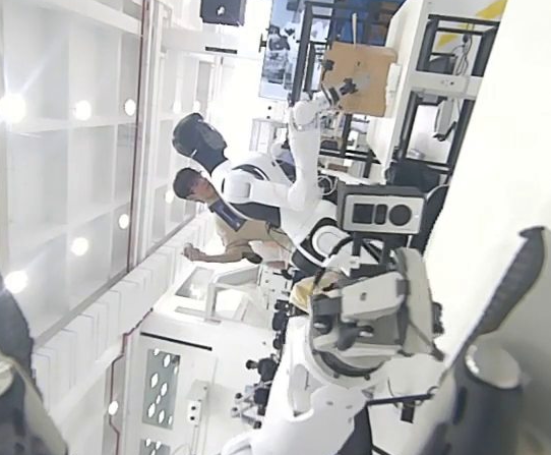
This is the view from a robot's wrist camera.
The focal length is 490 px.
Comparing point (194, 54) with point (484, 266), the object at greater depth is point (194, 54).
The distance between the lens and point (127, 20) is 5.36 meters.
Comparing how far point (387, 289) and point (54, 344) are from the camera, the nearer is point (387, 289).
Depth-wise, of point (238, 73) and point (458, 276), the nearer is point (458, 276).
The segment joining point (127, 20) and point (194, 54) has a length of 0.91 meters.
